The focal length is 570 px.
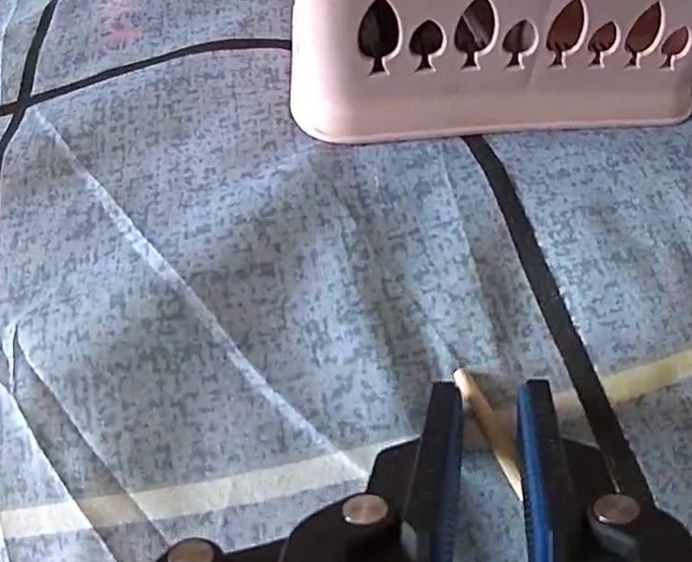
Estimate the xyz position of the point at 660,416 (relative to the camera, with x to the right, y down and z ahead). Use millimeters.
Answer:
(74, 34, 120)

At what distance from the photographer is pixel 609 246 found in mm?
145

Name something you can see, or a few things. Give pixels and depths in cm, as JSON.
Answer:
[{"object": "checked cloth", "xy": [122, 265], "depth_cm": 15.0}]

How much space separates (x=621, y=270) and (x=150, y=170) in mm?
142

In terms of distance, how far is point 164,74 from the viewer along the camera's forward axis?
0.628 ft

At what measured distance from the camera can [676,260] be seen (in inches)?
5.59

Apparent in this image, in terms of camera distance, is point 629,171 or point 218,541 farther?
point 629,171

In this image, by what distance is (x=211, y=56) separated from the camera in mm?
196

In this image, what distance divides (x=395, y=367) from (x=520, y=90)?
0.318 feet

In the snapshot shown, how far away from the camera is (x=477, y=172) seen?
0.161 metres

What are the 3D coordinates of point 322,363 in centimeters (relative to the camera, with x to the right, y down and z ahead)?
(-0.6, 1.9, 13.3)

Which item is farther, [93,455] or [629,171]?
[629,171]

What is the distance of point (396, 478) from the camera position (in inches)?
3.75

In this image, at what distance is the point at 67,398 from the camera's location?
0.131 meters

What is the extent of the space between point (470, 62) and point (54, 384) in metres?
0.147

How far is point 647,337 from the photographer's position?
0.130m

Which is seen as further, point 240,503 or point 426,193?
point 426,193

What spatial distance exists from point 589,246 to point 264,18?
0.151 m
